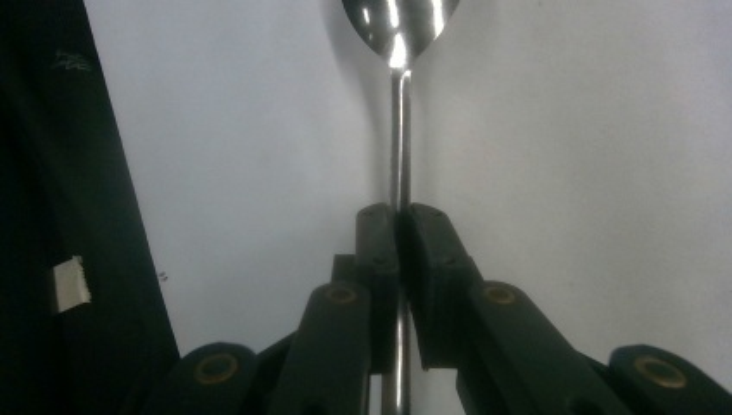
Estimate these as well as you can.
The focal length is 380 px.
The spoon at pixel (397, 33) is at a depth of 90 millimeters.
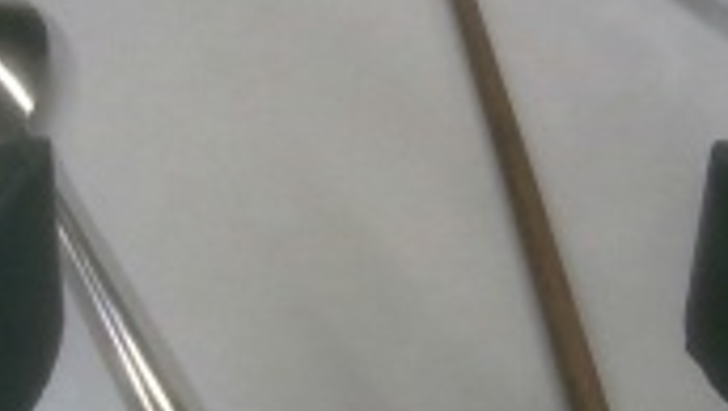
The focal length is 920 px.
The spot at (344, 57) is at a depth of 213 millimeters.
